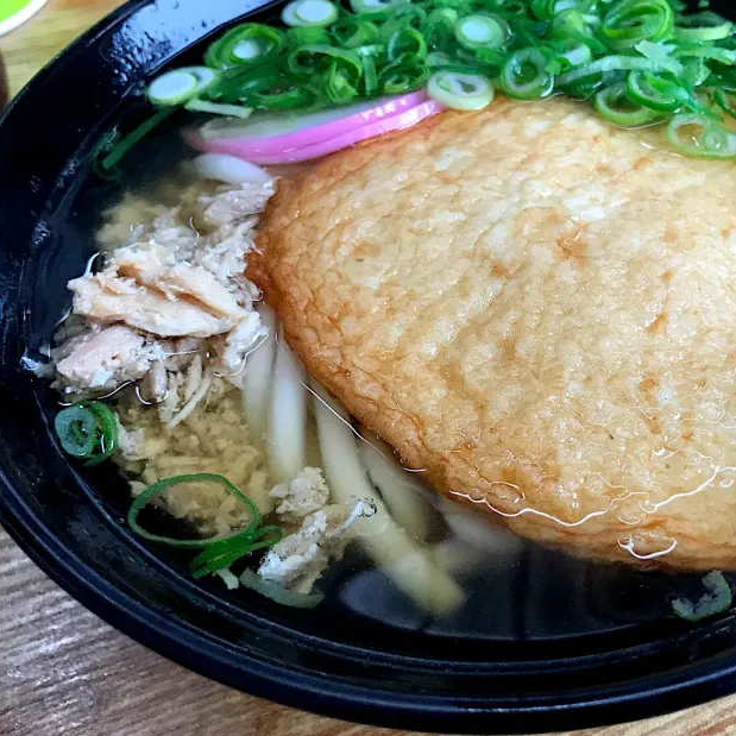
[request] Please tell me the depth of the scallion slice @ x=192, y=479 as seen from the camera. Answer in a sentence.
[reply] The camera is 189 millimeters from the scallion slice @ x=192, y=479.
[request] From this vantage point, how far off is the round tempura fish cake @ x=597, y=332? Tell me briefly.
[reply] 195 millimeters or so.
[request] Relative to the camera, is pixel x=187, y=497 nearer than pixel x=266, y=216? Return a boolean.
[reply] True
[request] Pixel x=615, y=195 is how far from the round tempura fish cake @ x=597, y=332? Answer in a sentence.
[reply] It's about 33 millimeters.
[request] how far is it pixel x=187, y=497 to the scallion slice @ x=192, y=479
Tell me briefly.
[reply] Around 5 millimeters.
[request] If I'm looking through this camera, how far away is pixel x=671, y=306? Tell me briefly.
[reply] Looks like 198 millimeters.
[request] Judging from the image, how far is pixel x=671, y=306 from pixel x=266, y=216? Tell me briefly.
[reply] Approximately 86 millimeters.
